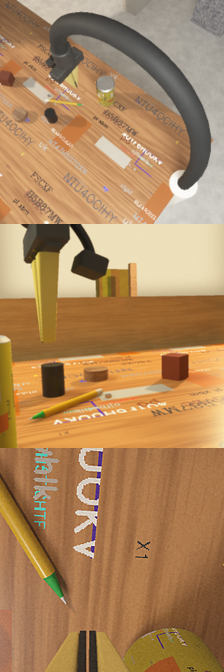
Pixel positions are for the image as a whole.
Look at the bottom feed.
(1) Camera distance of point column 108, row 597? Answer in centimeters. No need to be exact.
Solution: approximately 21 centimeters
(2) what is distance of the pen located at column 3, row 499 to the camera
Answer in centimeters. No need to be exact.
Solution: approximately 17 centimeters
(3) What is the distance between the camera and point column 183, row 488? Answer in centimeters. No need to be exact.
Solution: approximately 20 centimeters
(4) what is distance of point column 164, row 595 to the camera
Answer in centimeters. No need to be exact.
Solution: approximately 22 centimeters
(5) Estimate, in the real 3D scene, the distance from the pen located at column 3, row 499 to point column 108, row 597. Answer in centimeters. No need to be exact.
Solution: approximately 9 centimeters
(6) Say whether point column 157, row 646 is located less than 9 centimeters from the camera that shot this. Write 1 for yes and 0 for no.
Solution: 0
